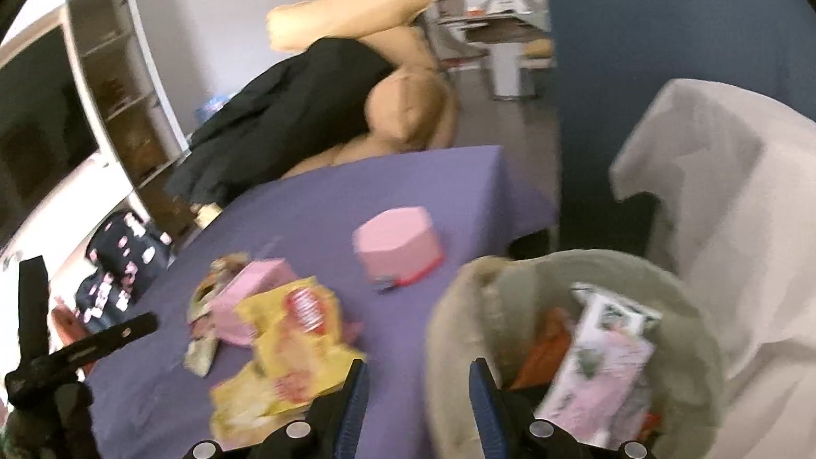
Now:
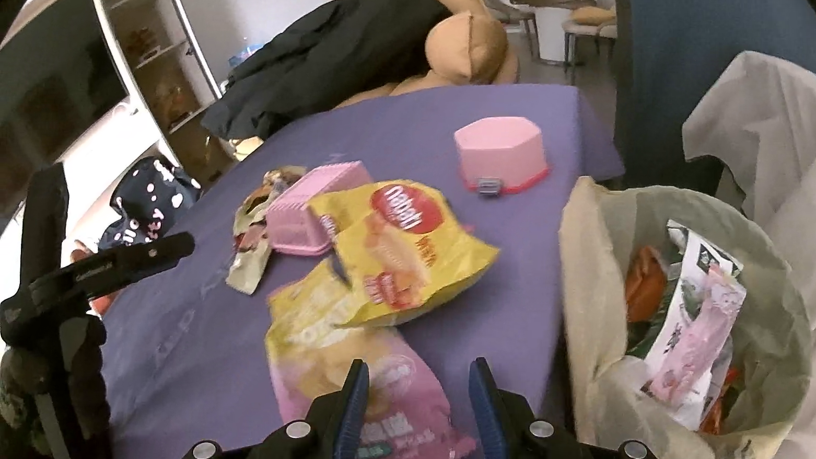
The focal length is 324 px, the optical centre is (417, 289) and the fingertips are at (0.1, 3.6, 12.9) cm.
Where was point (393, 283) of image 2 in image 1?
[295, 382]
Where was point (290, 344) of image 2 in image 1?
[230, 426]
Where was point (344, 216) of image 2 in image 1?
[263, 320]
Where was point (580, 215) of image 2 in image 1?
[450, 310]
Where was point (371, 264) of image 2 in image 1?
[279, 368]
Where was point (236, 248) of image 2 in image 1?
[190, 335]
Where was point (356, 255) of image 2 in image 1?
[268, 360]
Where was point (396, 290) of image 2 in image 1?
[296, 388]
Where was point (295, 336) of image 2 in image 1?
[233, 420]
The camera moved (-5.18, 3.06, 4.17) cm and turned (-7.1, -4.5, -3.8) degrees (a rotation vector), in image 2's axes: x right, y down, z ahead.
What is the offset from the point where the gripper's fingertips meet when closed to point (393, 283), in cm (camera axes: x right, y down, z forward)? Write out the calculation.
Same point in image 1: (295, 382)
Lens distortion: too large to triangulate
Depth by eye ≈ 14.1 cm
Right of the camera = (x − centre x) × depth / focal length = (393 − 417) × 14.1 / 324 = -1.0 cm
Down from the camera = (y − centre y) × depth / focal length = (283 − 289) × 14.1 / 324 = -0.3 cm
From the fingertips = (right, down, depth) − fingertips = (-1.0, -0.3, 14.1) − (0.1, 3.6, 12.9) = (-1.1, -3.9, 1.2) cm
Would closing now pinch that exact spot? no
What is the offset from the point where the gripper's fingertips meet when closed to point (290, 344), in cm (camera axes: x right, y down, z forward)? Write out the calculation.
Same point in image 1: (230, 426)
Lens distortion: too large to triangulate
Depth by eye ≈ 13.8 cm
Right of the camera ≈ -5.8 cm
Down from the camera ≈ 2.5 cm
From the fingertips = (right, down, depth) − fingertips = (-5.8, 2.5, 13.8) − (0.1, 3.6, 12.9) = (-5.9, -1.1, 0.9) cm
Would closing now pinch that exact spot? no
